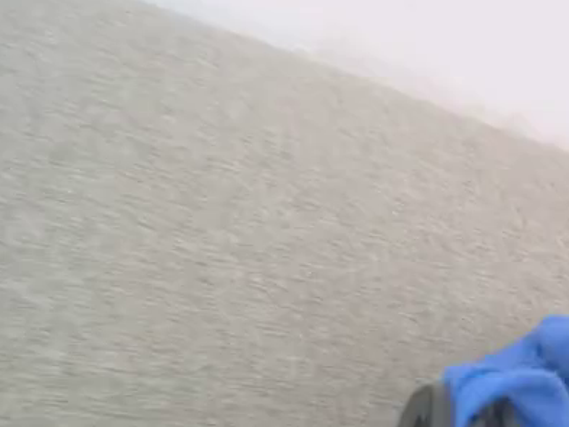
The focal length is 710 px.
Operator: The spot at pixel column 203, row 48 — depth? Roughly is fine.
Robot: 362 millimeters.
Operator: Camera-wise, the spot at pixel column 462, row 213 or the spot at pixel column 284, row 336, which is closer?
Robot: The spot at pixel column 284, row 336.
Operator: Depth estimate for the spot at pixel column 414, row 262, please. Roughly is fine.
Robot: 300 millimeters.
Operator: Find the distance between the spot at pixel column 348, row 115 and the spot at pixel column 178, row 421. Roughly is fine.
Robot: 193 millimeters.
Operator: What distance is the spot at pixel column 178, row 421 from the camera at? Roughly is fine.
Robot: 219 millimeters.
Operator: Give me the range from the camera to the spot at pixel column 426, row 168. Roughly is fine.
Robot: 356 millimeters.
